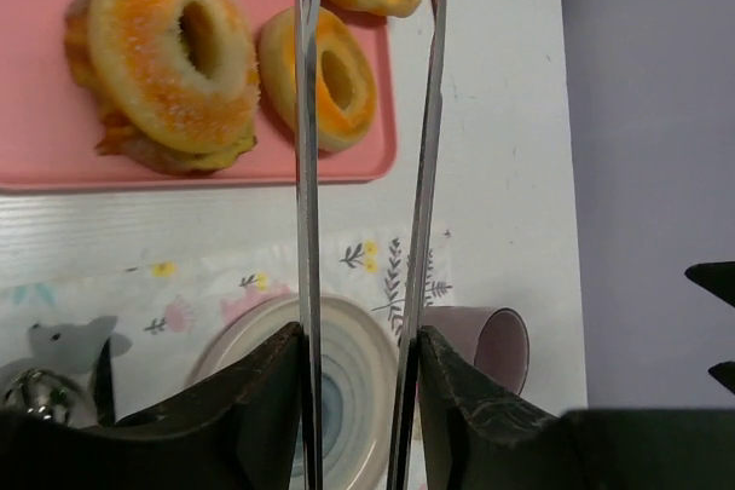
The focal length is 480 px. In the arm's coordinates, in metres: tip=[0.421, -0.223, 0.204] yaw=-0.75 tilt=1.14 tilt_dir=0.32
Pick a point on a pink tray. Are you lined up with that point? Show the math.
Pink tray: pixel (50, 126)
Spot straight below the gripper: (143, 318)
Offset right in the image: about -0.050 m
Offset up in the image: about 0.100 m
Image right, in the arm's axes = (cos(yaw), sin(yaw)) = (cos(-0.75), sin(-0.75)) = (0.732, -0.682)
Image up, in the arm's axes = (-sin(yaw), cos(yaw)) = (0.682, 0.732)
Move = offset right * image right + offset up * image up = -0.050 * (0.732, -0.682) + 0.100 * (0.682, 0.732) = (0.032, 0.107) m
New position = tip + move = (0.421, -0.223) + (0.032, 0.107) = (0.453, -0.116) m
Distance to move = sqrt(0.032^2 + 0.107^2) = 0.112 m
Lined up (within 0.02 m)? 0.112 >= 0.02, so no
